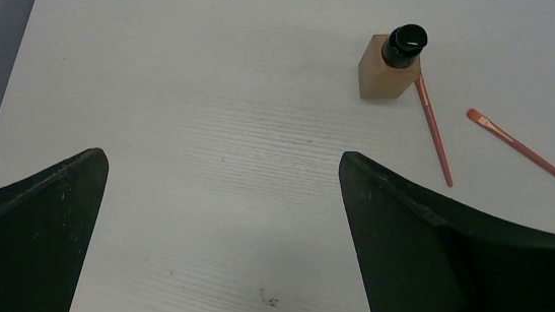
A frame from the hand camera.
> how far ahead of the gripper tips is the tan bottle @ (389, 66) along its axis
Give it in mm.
That'd be 114 millimetres.
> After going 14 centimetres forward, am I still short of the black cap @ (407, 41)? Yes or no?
No
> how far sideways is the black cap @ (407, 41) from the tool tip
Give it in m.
Roughly 0.110 metres to the right for the black cap @ (407, 41).
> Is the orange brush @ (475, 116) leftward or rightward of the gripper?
My answer: right.
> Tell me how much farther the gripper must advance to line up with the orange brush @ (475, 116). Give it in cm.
About 12.0 centimetres.
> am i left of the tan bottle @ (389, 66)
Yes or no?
Yes
